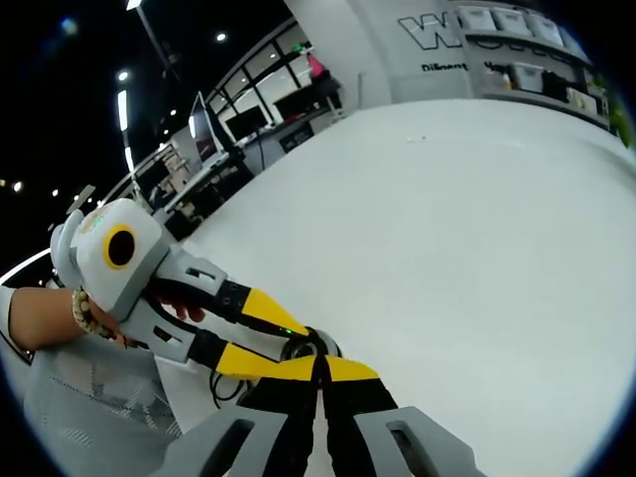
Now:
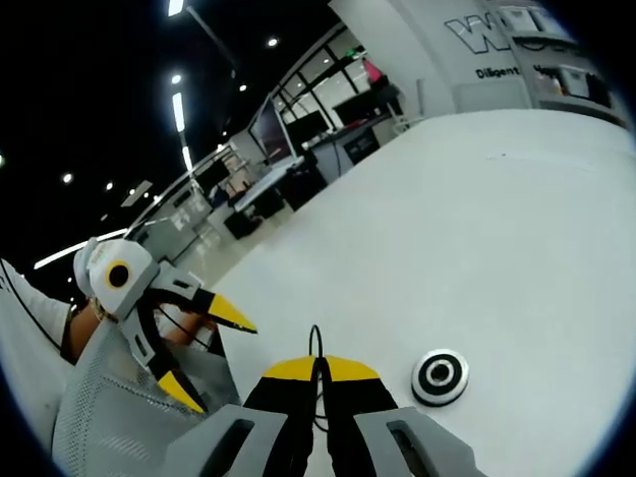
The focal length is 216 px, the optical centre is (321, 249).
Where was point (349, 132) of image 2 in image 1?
[286, 127]
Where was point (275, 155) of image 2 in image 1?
[204, 152]
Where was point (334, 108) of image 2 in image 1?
[275, 103]
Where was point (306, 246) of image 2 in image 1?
[222, 240]
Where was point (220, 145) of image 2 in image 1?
[162, 144]
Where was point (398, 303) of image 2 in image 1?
[289, 287]
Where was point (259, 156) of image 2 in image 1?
[197, 154]
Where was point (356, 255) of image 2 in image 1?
[260, 244]
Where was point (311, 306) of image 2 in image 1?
hidden
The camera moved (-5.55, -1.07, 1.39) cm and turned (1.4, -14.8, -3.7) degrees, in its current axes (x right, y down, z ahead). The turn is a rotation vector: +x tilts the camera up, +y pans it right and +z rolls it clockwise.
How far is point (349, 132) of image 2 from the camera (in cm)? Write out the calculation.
In image 1: (286, 127)
Lens distortion: too large to triangulate
Depth by eye ≈ 189.7 cm
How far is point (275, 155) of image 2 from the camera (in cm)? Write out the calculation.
In image 1: (204, 152)
Lens distortion: too large to triangulate
Depth by eye ≈ 76.1 cm
